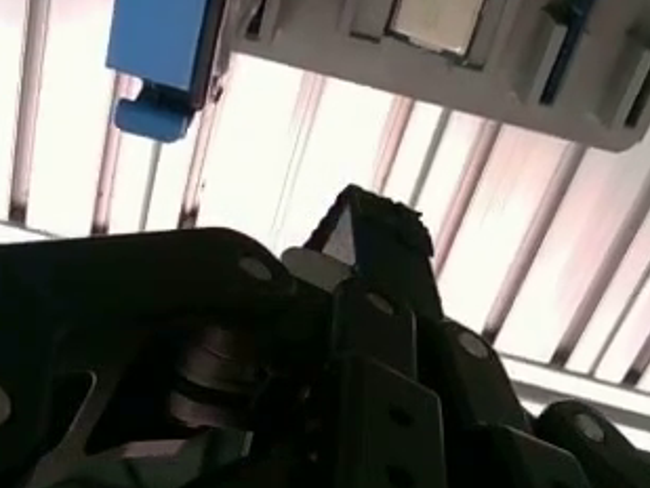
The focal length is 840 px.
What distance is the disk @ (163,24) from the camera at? 19.4 centimeters.
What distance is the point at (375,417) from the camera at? 9.1 centimeters.
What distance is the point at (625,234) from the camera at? 39.4 centimeters.
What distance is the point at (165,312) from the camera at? 9.8 centimeters.
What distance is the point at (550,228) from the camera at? 39.4 centimeters.
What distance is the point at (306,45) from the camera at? 34.8 centimeters.
